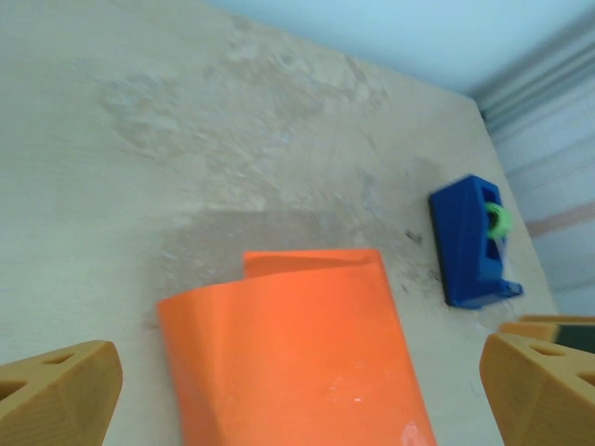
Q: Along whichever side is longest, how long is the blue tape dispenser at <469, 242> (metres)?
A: 0.152
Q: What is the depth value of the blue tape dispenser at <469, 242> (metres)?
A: 0.422
